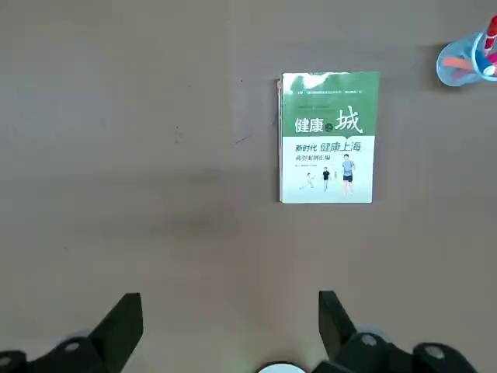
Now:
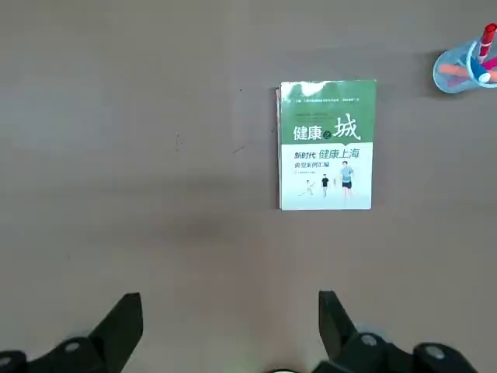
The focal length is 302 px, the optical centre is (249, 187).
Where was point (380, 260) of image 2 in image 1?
[379, 254]
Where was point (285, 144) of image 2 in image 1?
[286, 136]
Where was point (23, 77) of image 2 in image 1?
[19, 65]
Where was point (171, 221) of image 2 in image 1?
[170, 213]
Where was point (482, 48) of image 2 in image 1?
[487, 40]
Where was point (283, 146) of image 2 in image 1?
[284, 138]
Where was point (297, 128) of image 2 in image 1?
[298, 120]
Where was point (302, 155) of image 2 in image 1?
[303, 147]
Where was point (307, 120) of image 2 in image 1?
[309, 113]
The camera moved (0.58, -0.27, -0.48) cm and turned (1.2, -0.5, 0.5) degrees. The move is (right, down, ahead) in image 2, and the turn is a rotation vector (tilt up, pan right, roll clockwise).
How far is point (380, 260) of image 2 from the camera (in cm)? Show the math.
Match in image 1: (379, 254)
Lens distortion: small
Corrected for the turn = (379, 254) rotated by (-1.2, 0.5, -0.5) degrees = (383, 260)
Disparity in x = 383 - 380 = 3 px, too small to triangulate
Depth by eye ≈ 64.6 cm
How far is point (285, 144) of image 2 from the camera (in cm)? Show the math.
Match in image 1: (286, 136)
Lens distortion: small
Corrected for the turn = (286, 136) rotated by (-1.2, 0.5, -0.5) degrees = (288, 142)
Disparity in x = 288 - 285 = 3 px, too small to triangulate
Depth by eye ≈ 56.6 cm
